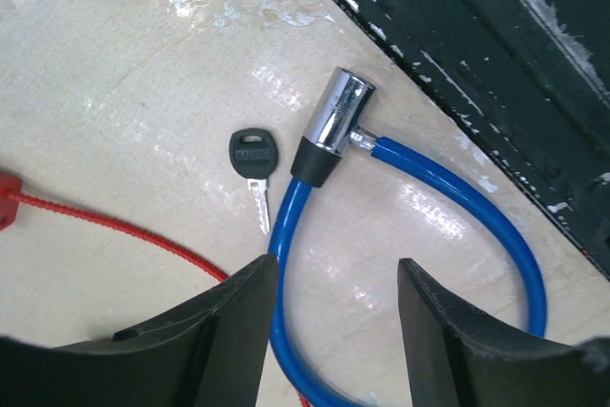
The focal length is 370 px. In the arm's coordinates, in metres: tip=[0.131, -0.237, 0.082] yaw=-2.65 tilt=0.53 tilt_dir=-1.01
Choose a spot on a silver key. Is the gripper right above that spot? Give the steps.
Silver key: pixel (257, 184)
Where the gripper would land: (347, 208)
Gap right in the picture ≈ -0.053 m
Gap up in the picture ≈ 0.015 m
Picture right, in the arm's axes = (cos(yaw), sin(yaw)) = (cos(-2.65), sin(-2.65)) = (-0.882, -0.472)
Picture up, in the arm's axes = (-sin(yaw), cos(yaw)) = (0.472, -0.882)
Move = gap right * picture right + gap up * picture up = -0.053 * (-0.882, -0.472) + 0.015 * (0.472, -0.882) = (0.054, 0.012) m
Target = tip + move = (0.131, -0.237) + (0.054, 0.012) = (0.185, -0.225) m
Length of the move = sqrt(0.054^2 + 0.012^2) = 0.055 m
Lined up (within 0.02 m)? 0.055 >= 0.02, so no
